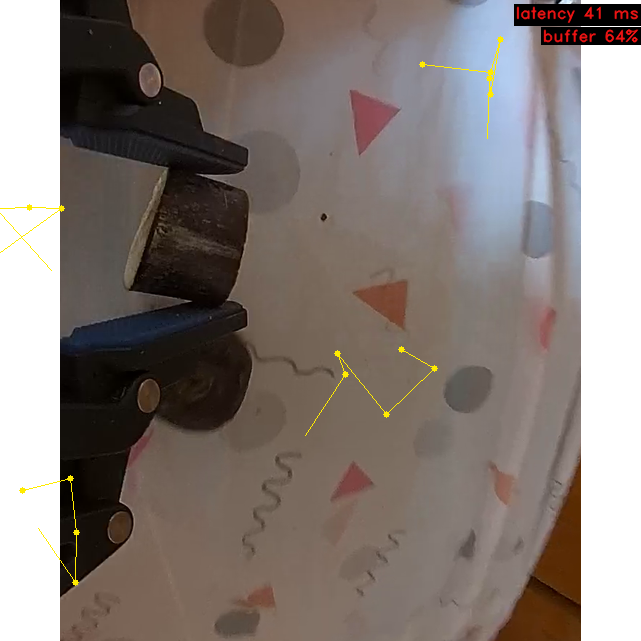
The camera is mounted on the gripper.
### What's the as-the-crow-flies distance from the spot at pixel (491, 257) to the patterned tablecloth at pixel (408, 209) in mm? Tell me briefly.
Somewhere around 56 millimeters.

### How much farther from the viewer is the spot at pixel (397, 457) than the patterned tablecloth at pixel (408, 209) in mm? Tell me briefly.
Approximately 50 millimeters.

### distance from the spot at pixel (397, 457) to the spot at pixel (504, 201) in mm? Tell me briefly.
Somewhere around 151 millimeters.

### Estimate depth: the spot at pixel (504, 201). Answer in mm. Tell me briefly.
I'd say 204 millimeters.

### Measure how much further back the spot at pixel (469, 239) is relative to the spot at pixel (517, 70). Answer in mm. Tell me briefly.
41 millimeters.

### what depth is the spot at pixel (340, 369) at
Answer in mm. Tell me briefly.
It's roughly 204 millimeters from the lens.

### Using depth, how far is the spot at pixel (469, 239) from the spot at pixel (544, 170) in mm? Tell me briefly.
Around 55 millimeters, point to point.

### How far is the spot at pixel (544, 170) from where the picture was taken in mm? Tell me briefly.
201 millimeters or so.

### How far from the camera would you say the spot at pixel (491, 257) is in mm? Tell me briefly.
It's roughly 216 millimeters from the lens.

